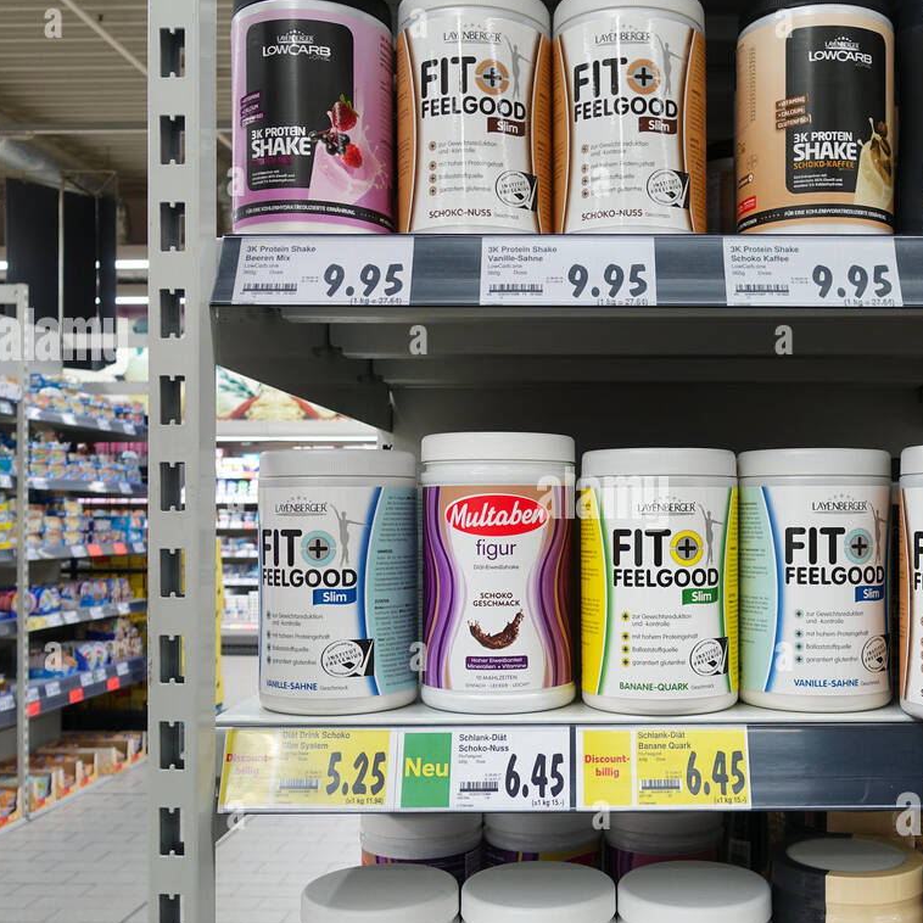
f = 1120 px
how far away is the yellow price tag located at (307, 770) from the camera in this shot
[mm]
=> The camera is 652 millimetres from the yellow price tag located at (307, 770).
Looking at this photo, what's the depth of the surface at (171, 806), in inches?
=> I'd estimate 25.9 inches.
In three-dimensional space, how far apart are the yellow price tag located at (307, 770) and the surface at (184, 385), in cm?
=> About 23.9 centimetres.
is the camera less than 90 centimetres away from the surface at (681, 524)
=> Yes.
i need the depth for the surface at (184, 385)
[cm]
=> It's 66.3 centimetres away.
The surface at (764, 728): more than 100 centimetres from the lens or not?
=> No.
